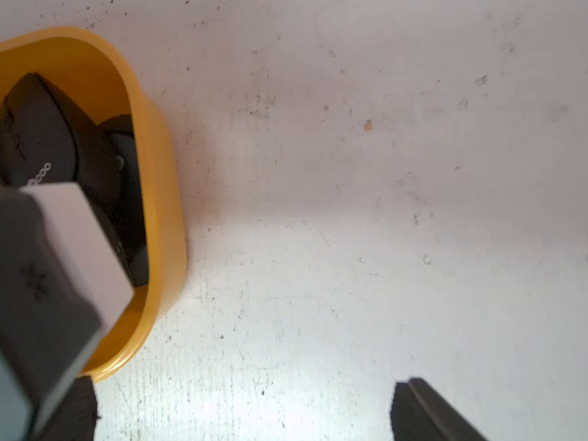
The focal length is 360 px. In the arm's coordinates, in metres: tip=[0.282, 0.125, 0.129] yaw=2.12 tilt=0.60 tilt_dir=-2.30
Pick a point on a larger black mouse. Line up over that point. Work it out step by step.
Larger black mouse: pixel (52, 145)
Spot straight below the gripper: (293, 309)
Offset right in the picture ≈ -0.119 m
Offset up in the picture ≈ 0.082 m
Picture right, in the arm's axes = (cos(yaw), sin(yaw)) = (cos(2.12), sin(2.12)) = (-0.522, 0.853)
Picture up, in the arm's axes = (-sin(yaw), cos(yaw)) = (-0.853, -0.522)
Move = offset right × picture right + offset up × picture up = -0.119 × (-0.522, 0.853) + 0.082 × (-0.853, -0.522) = (-0.008, -0.144) m
New position = tip + move = (0.282, 0.125) + (-0.008, -0.144) = (0.274, -0.019) m
Distance to move = √((-0.008)² + (-0.144)²) = 0.144 m
Lined up before the move (within 0.02 m)? 0.144 ≥ 0.02, so no
